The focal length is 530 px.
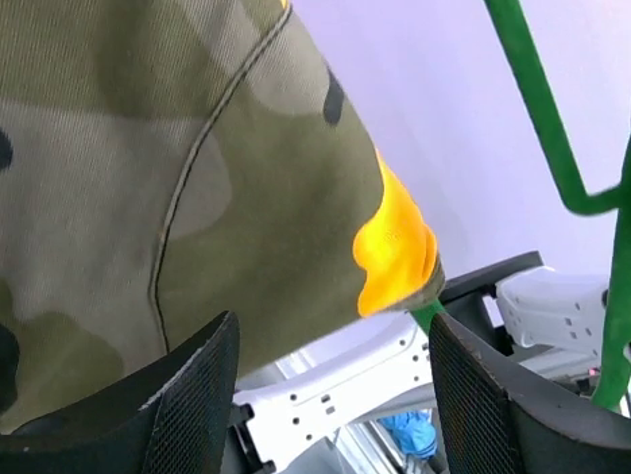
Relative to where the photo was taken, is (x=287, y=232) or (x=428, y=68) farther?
(x=428, y=68)

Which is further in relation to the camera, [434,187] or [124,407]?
[434,187]

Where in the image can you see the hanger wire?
[525,68]

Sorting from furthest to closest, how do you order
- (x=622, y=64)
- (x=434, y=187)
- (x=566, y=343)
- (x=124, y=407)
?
(x=434, y=187), (x=622, y=64), (x=566, y=343), (x=124, y=407)

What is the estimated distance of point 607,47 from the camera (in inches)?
20.04

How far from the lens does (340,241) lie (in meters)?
0.162

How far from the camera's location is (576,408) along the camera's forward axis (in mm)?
81

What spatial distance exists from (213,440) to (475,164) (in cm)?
54.0

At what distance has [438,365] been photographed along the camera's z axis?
13.8 cm

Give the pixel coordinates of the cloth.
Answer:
[113,135]

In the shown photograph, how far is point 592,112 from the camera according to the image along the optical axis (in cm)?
54.1

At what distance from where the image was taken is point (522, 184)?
0.601 m

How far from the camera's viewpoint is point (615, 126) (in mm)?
542

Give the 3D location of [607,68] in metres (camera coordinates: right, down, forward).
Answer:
(0.292, -0.169, 0.518)

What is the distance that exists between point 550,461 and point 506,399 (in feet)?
0.067

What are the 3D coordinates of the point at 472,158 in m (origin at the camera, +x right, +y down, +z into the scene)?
(0.179, -0.089, 0.598)

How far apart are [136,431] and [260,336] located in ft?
0.333

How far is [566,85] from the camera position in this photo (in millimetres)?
535

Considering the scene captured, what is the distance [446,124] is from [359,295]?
45.8 centimetres
